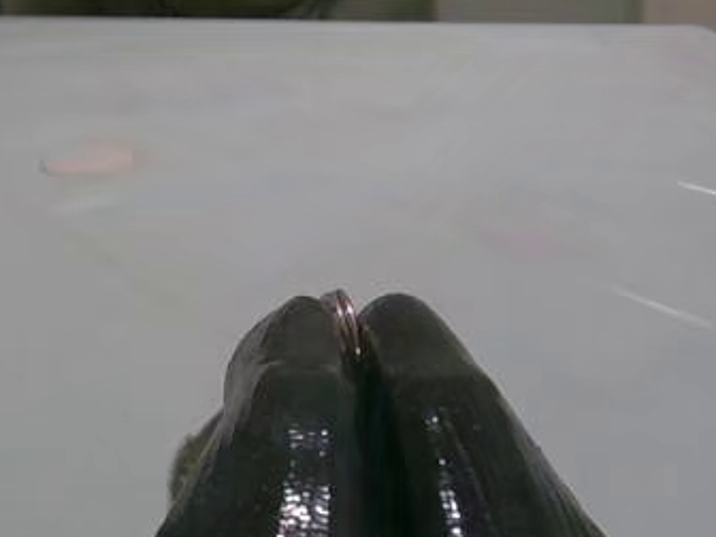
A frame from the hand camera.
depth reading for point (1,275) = 12.1 inches
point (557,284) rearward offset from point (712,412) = 2.6 inches
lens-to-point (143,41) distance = 29.3 inches
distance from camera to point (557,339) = 10.8 inches
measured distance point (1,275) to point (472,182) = 8.3 inches
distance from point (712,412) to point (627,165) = 8.0 inches
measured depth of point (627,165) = 16.7 inches
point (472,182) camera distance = 15.8 inches
